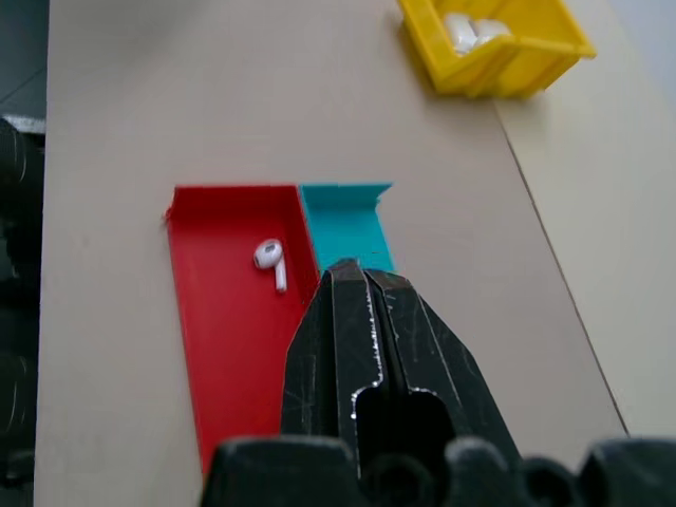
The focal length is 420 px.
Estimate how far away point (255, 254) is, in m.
0.25
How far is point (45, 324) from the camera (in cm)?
20.1
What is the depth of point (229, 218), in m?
0.26
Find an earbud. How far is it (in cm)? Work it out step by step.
Location: (268, 256)
Opposite edges: (260, 268), (285, 264)
Size in pixels = √((285 - 260)² + (268 - 264)²) = 25 px
Real size ≈ 1.6 cm
Depth = focal length · real size / size in pixels = 420 · 1.6 / 25 = 26.9 cm
